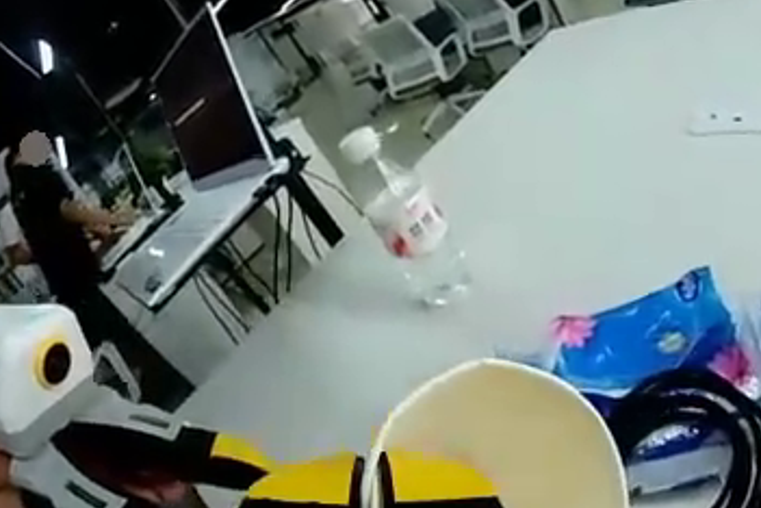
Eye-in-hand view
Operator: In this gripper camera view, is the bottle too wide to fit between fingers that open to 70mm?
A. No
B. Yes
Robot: A.
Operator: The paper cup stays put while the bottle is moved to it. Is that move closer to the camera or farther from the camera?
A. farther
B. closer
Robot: B.
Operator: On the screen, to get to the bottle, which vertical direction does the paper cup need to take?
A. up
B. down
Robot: A.
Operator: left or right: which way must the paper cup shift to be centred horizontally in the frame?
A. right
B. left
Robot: B.
